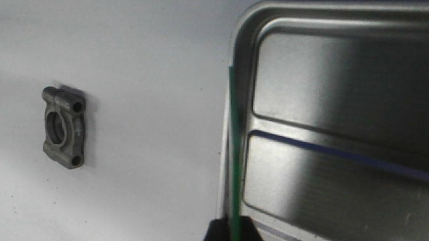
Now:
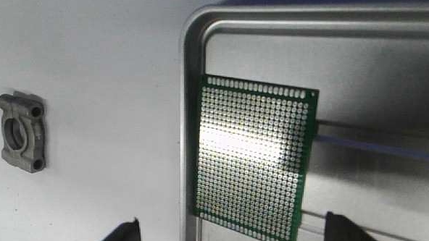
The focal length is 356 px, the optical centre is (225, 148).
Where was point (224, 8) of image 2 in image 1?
[286, 3]
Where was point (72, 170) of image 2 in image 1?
[109, 170]
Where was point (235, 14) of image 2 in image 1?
[297, 10]
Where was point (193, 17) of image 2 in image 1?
[249, 12]
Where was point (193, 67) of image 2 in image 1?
[243, 70]
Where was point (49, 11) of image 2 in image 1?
[97, 3]
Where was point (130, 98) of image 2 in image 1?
[172, 100]
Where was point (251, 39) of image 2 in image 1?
[314, 41]
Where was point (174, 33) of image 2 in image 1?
[224, 31]
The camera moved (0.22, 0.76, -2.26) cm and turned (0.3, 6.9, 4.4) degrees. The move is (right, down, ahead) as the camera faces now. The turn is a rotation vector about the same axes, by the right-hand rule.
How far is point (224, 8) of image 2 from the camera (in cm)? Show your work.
Same point in image 1: (286, 3)
Lens distortion: small
Corrected for the turn = (286, 3) rotated by (-0.3, -6.9, -4.4) degrees = (231, 4)
Shift in x = 231 - 224 = 7 px, too small to triangulate
Depth by eye ~ 15.7 cm
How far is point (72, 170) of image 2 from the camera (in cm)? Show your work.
Same point in image 1: (109, 170)
Lens distortion: small
Corrected for the turn = (109, 170) rotated by (-0.3, -6.9, -4.4) degrees = (62, 184)
Shift in y = 184 - 170 = 14 px
Pixels from centre = 184 - 148 = 36 px
Depth = (focal length * move down - pixels from centre * move ahead) / shift = (356 * 0.76 - 36 * (-2.26)) / 14 = (270.56 - (-81.36)) / 14 = 351.92 / 14 = 25.1 cm
